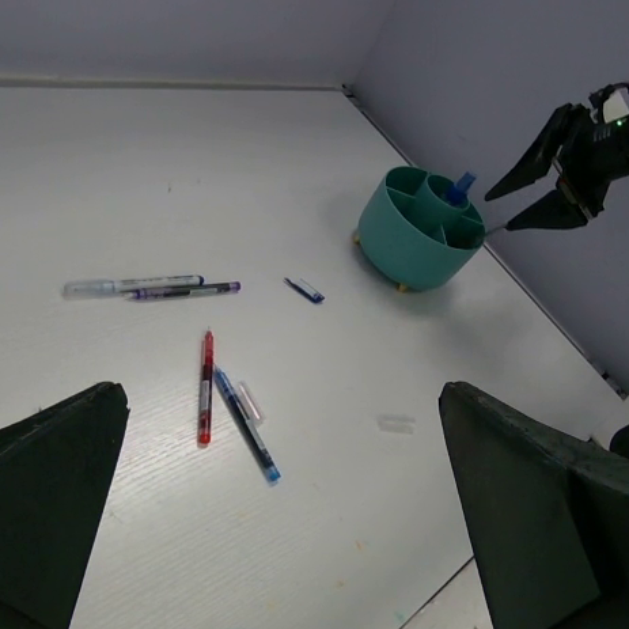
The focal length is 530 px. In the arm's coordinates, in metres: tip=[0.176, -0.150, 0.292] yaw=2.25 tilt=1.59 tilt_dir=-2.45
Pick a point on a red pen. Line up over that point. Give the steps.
Red pen: at (205, 387)
Spot straight below the gripper: (128, 614)
Gap right in the picture: about 0.029 m
Gap up in the picture: about 0.185 m
Picture right, in the arm's axes = (cos(yaw), sin(yaw)) = (cos(2.25), sin(2.25)) = (-0.628, 0.778)
Picture up, in the arm's axes = (-sin(yaw), cos(yaw)) = (-0.778, -0.628)
Move = gap right * picture right + gap up * picture up = 0.029 * (-0.628, 0.778) + 0.185 * (-0.778, -0.628) = (-0.162, -0.094) m
Goal = tip + move = (0.176, -0.150) + (-0.162, -0.094) = (0.014, -0.244) m
Distance to move = sqrt((-0.162)^2 + (-0.094)^2) = 0.187 m
Lined up before moving (within 0.02 m)? 0.187 >= 0.02, so no
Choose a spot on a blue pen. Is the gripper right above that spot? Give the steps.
Blue pen: at (246, 428)
Spot straight below the gripper: (128, 614)
Gap right in the picture: about 0.070 m
Gap up in the picture: about 0.155 m
Picture right, in the arm's axes = (cos(yaw), sin(yaw)) = (cos(2.25), sin(2.25)) = (-0.628, 0.778)
Picture up, in the arm's axes = (-sin(yaw), cos(yaw)) = (-0.778, -0.628)
Move = gap right * picture right + gap up * picture up = 0.070 * (-0.628, 0.778) + 0.155 * (-0.778, -0.628) = (-0.165, -0.043) m
Goal = tip + move = (0.176, -0.150) + (-0.165, -0.043) = (0.011, -0.193) m
Distance to move = sqrt((-0.165)^2 + (-0.043)^2) = 0.171 m
Lined up (within 0.02 m)? 0.171 >= 0.02, so no
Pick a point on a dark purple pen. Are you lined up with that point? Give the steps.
Dark purple pen: at (190, 290)
Spot straight below the gripper: (128, 614)
Gap right in the picture: about 0.000 m
Gap up in the picture: about 0.294 m
Picture right, in the arm's axes = (cos(yaw), sin(yaw)) = (cos(2.25), sin(2.25)) = (-0.628, 0.778)
Picture up, in the arm's axes = (-sin(yaw), cos(yaw)) = (-0.778, -0.628)
Move = gap right * picture right + gap up * picture up = 0.000 * (-0.628, 0.778) + 0.294 * (-0.778, -0.628) = (-0.229, -0.185) m
Goal = tip + move = (0.176, -0.150) + (-0.229, -0.185) = (-0.053, -0.335) m
Distance to move = sqrt((-0.229)^2 + (-0.185)^2) = 0.294 m
Lined up (within 0.02 m)? 0.294 >= 0.02, so no
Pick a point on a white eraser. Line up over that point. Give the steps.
White eraser: at (397, 424)
Spot straight below the gripper: (128, 614)
Gap right in the picture: about 0.231 m
Gap up in the picture: about 0.197 m
Picture right, in the arm's axes = (cos(yaw), sin(yaw)) = (cos(2.25), sin(2.25)) = (-0.628, 0.778)
Picture up, in the arm's axes = (-sin(yaw), cos(yaw)) = (-0.778, -0.628)
Move = gap right * picture right + gap up * picture up = 0.231 * (-0.628, 0.778) + 0.197 * (-0.778, -0.628) = (-0.298, 0.056) m
Goal = tip + move = (0.176, -0.150) + (-0.298, 0.056) = (-0.122, -0.094) m
Distance to move = sqrt((-0.298)^2 + 0.056^2) = 0.303 m
Lined up before moving (within 0.02 m)? 0.303 >= 0.02, so no
